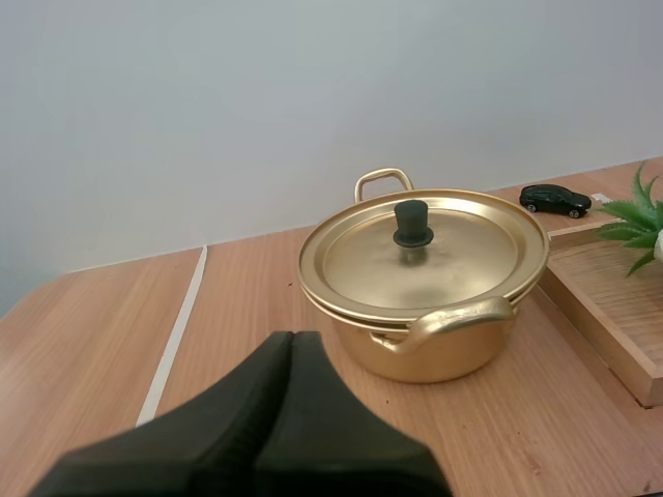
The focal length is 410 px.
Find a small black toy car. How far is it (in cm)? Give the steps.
Pixel: (557, 198)
Edges: (553, 214), (558, 185)
Span in the image = √((558 - 553)² + (214 - 185)²) = 29 px
Actual span ≈ 3.0 cm
Distance from the camera = focal length × actual span / span in the image = 410 × 3.0 / 29 = 42.4 cm
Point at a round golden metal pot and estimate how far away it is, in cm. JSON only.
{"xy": [435, 312], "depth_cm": 19.5}
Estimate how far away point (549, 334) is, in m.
0.287
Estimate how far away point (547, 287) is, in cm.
32.0
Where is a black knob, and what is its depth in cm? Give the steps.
Pixel: (413, 223)
Edges: (413, 200), (413, 247)
Span in the image = 247 - 200 = 47 px
Actual span ≈ 3.2 cm
Distance from the camera = focal length × actual span / span in the image = 410 × 3.2 / 47 = 27.9 cm
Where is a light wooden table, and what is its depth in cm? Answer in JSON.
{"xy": [93, 331], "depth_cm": 39.0}
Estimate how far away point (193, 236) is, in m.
0.497
